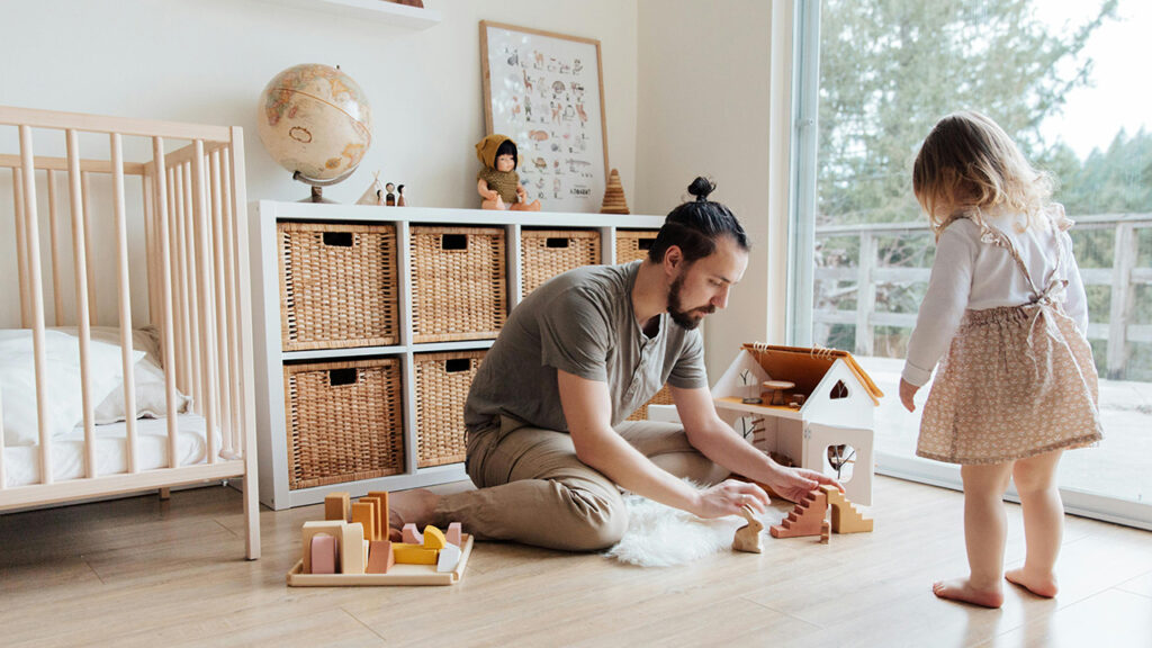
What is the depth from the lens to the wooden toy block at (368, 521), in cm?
164.3
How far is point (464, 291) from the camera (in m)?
2.420
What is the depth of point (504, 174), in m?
2.619
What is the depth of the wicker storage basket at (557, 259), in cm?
259.4
